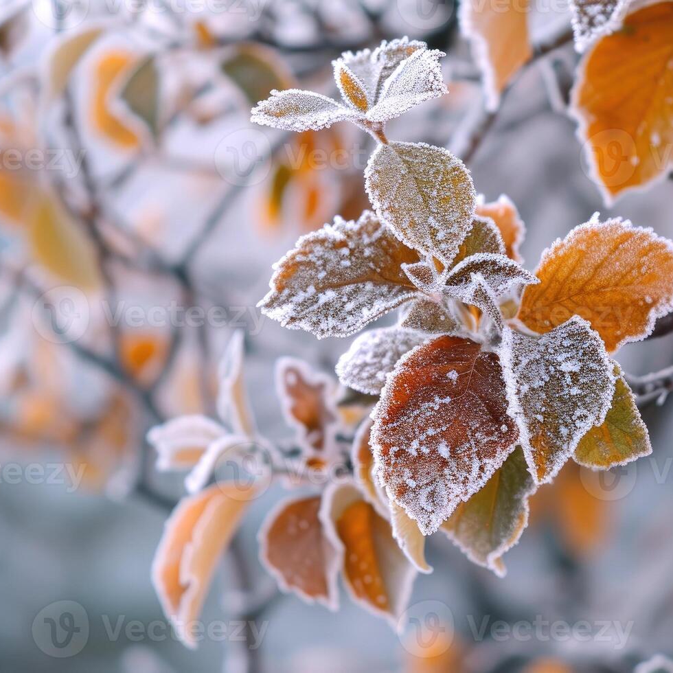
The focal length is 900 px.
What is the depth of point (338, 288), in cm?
19.7
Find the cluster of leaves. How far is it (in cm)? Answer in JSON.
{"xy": [446, 351], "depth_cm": 20.3}
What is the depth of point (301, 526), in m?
0.288
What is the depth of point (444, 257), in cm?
19.0
